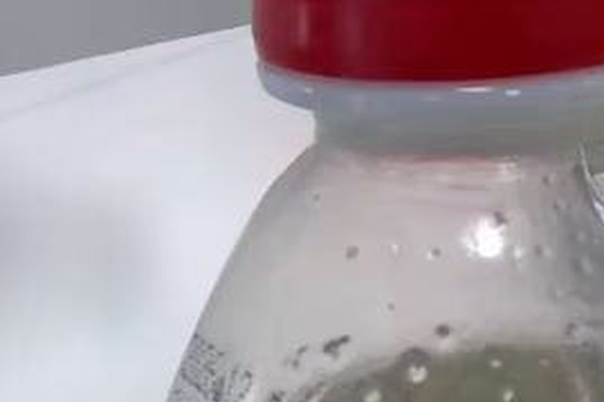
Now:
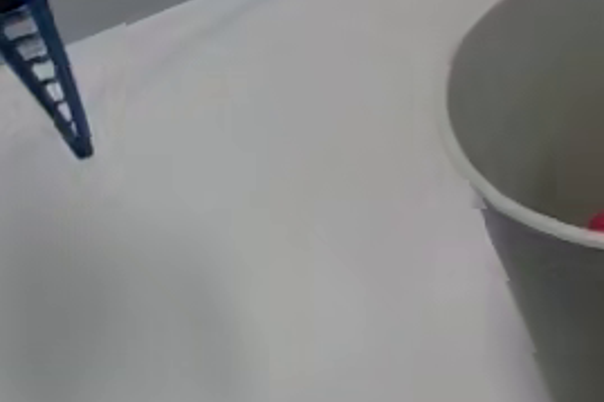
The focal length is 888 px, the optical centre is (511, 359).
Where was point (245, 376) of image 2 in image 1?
[156, 295]
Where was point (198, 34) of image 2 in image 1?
[148, 64]
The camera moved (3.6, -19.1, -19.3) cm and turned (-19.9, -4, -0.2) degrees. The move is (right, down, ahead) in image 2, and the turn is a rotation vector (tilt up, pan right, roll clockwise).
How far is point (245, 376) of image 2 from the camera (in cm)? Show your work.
Match in image 1: (156, 295)
Lens distortion: small
Corrected for the turn = (156, 295) rotated by (19.9, 4, 0.2) degrees = (199, -32)
Shift in y = -32 - 376 = -408 px
Pixels from centre = -32 - 359 = -391 px
Depth = (focal length * move down - pixels from centre * move ahead) / shift = (888 * (-19.1) - (-391) * (-19.3)) / (-408) = (-16960.8 - 7546.3) / (-408) = -24507.1 / (-408) = 60.1 cm
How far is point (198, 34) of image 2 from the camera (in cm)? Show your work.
Match in image 1: (148, 64)
Lens distortion: small
Corrected for the turn = (148, 64) rotated by (19.9, 4, 0.2) degrees = (155, -327)
Shift in y = -327 - 34 = -361 px
Pixels from centre = -327 - 359 = -686 px
Depth = (focal length * move down - pixels from centre * move ahead) / shift = (888 * (-19.1) - (-686) * (-19.3)) / (-361) = (-16960.8 - 13239.8) / (-361) = -30200.6 / (-361) = 83.7 cm
